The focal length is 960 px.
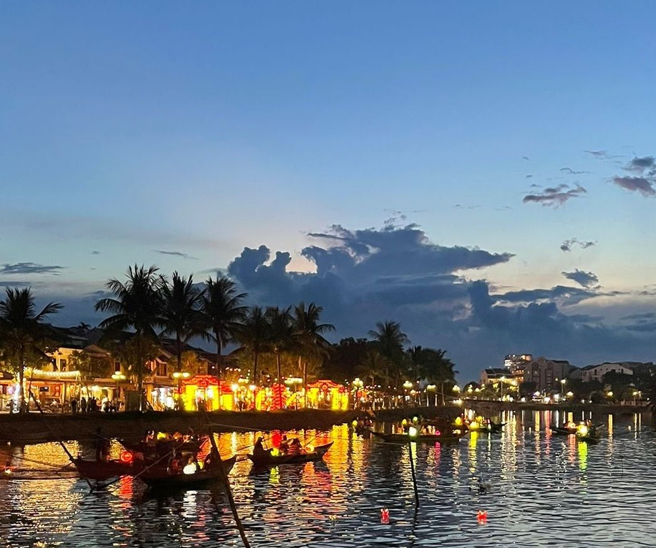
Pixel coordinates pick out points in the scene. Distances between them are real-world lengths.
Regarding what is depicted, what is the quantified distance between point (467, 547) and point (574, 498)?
1601cm

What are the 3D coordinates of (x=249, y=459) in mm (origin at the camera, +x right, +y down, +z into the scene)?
(-4841, 11513, 59808)

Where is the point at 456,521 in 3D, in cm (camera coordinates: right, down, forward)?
(506, 973, 3755)

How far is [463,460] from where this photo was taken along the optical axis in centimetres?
7010

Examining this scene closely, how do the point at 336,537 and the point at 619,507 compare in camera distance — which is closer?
the point at 336,537

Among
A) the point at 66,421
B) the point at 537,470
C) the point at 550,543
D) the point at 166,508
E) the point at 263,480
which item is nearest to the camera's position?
the point at 550,543

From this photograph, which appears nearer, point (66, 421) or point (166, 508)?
point (166, 508)

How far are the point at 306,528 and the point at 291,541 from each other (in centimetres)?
295

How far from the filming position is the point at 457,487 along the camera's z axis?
4997 cm

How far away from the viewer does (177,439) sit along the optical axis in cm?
4478

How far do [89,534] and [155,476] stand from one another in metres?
8.85

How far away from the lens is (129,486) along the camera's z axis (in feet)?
154

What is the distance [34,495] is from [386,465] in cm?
2619

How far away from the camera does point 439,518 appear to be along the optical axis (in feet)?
126

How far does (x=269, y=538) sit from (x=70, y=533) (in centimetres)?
692

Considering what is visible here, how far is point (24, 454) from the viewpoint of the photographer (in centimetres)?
6681

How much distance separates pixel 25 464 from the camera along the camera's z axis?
58.7m

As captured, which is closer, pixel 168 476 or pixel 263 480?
pixel 168 476

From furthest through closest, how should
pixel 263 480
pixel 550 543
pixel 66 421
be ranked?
pixel 66 421 > pixel 263 480 > pixel 550 543

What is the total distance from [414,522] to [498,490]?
42.5 ft

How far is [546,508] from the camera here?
41.6 meters

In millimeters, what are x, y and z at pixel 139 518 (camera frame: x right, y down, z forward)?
(-7196, 9367, 37051)

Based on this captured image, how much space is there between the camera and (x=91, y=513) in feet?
126
